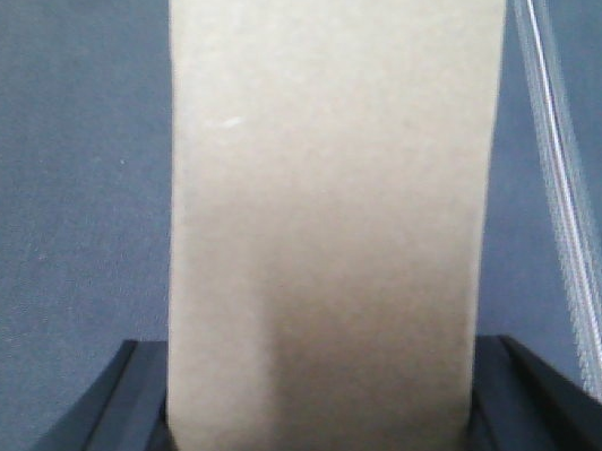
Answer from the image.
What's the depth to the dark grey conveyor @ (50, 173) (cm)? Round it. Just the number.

42

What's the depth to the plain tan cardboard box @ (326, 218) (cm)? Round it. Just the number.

8

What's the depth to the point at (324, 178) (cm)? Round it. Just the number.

8

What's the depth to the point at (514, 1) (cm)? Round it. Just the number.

50

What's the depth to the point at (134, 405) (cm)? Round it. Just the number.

8

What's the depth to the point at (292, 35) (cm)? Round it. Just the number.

8

